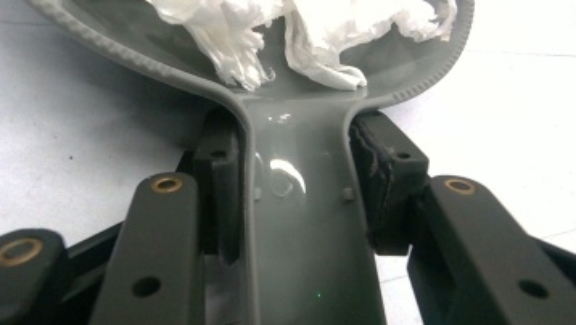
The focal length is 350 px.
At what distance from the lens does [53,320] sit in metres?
0.05

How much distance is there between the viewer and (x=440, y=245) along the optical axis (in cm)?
6.6

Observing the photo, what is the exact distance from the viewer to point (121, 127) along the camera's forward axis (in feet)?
0.32

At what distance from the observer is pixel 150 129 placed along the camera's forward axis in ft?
0.33

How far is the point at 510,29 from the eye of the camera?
0.642 feet

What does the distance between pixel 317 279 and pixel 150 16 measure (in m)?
0.08

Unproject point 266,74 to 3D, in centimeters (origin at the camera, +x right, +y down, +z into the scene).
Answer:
(-0.7, -2.6, 10.5)

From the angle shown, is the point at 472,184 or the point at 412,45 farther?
the point at 412,45

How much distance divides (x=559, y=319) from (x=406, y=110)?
107 mm

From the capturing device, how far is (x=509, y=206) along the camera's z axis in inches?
5.89

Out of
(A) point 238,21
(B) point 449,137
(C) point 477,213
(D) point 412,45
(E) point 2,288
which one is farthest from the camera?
(B) point 449,137

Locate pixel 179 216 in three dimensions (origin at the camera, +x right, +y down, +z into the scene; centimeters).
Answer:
(-1.9, 1.0, 6.1)

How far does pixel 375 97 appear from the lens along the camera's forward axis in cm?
9.9

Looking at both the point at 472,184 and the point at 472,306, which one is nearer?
the point at 472,306

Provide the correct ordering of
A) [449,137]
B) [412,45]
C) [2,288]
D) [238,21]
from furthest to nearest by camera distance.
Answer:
1. [449,137]
2. [412,45]
3. [238,21]
4. [2,288]

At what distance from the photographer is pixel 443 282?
0.223 ft

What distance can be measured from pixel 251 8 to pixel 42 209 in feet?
0.24

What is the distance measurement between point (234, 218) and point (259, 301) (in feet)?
0.06

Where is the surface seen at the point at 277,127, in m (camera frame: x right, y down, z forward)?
(-0.003, -0.009, 0.090)

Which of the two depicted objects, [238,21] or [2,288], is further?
[238,21]

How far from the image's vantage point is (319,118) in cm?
9.2

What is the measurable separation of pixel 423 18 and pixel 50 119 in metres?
0.12

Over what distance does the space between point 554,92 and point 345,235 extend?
7.02 inches
